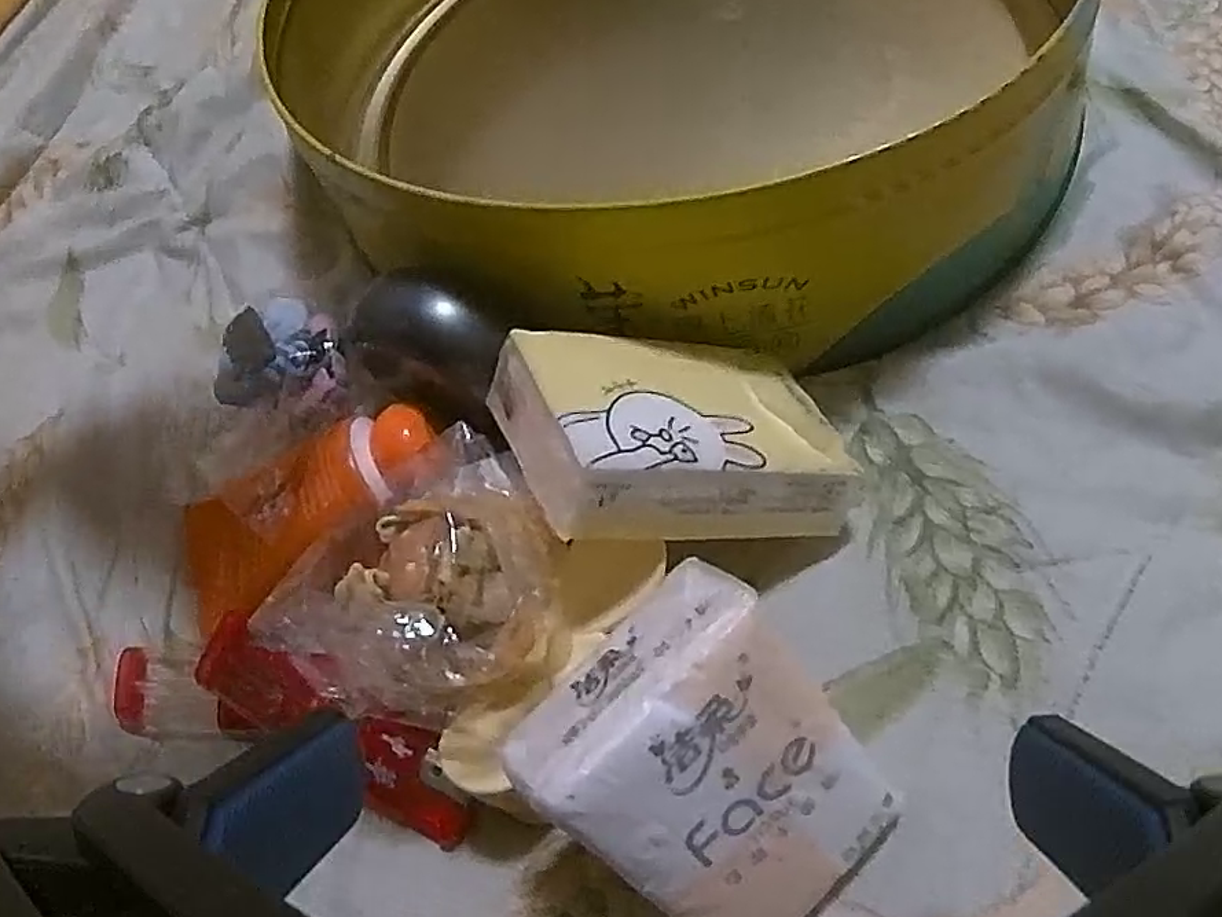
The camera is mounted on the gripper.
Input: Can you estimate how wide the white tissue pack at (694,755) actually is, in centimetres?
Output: 5.2 cm.
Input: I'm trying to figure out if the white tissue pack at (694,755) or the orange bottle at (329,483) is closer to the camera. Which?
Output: The white tissue pack.
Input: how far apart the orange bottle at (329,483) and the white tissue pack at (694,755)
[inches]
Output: 5.4 in.
